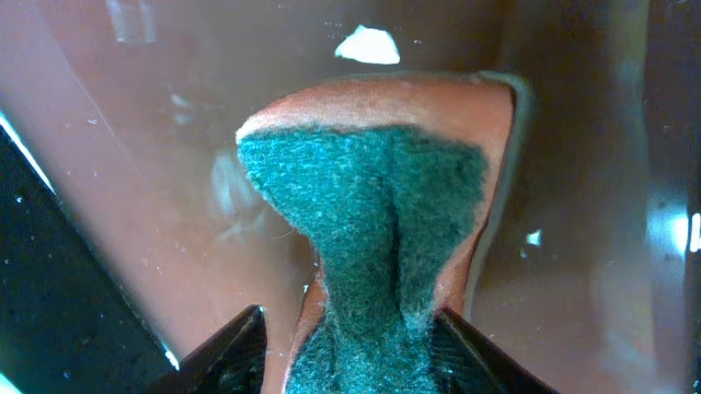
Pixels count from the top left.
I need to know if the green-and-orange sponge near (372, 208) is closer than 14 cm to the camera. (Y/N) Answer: Y
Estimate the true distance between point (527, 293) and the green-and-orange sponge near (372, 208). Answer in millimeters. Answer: 57 mm
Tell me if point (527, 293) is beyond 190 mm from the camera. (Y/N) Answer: N
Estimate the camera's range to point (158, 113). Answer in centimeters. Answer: 9.6 cm
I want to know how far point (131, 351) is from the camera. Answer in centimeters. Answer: 13.3 cm
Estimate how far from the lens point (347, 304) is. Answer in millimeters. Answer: 83 mm
